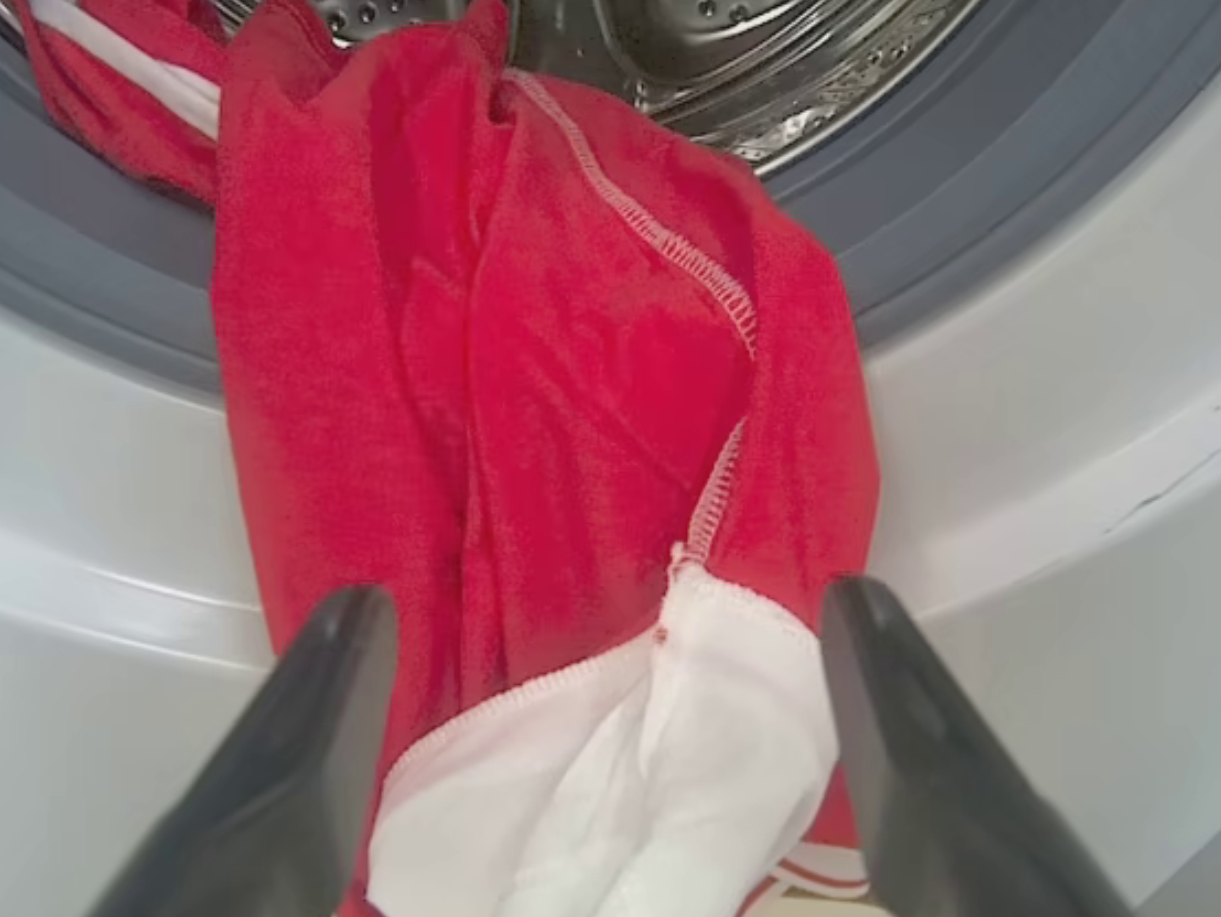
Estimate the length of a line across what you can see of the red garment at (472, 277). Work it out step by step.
Actual size ≈ 12.4 cm
Opposite edges: (225, 382), (741, 165)
Size in pixels = √((741 - 225)² + (382 - 165)²) = 560 px
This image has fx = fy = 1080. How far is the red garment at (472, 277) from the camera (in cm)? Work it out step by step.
Depth = focal length × actual size / size in pixels = 1080 × 12.4 / 560 = 23.9 cm
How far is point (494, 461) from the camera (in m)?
0.240
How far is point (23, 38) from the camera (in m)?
0.269
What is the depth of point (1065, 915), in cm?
6.8
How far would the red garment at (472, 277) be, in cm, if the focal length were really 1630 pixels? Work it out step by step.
Depth = focal length × actual size / size in pixels = 1630 × 12.4 / 560 = 36.1 cm
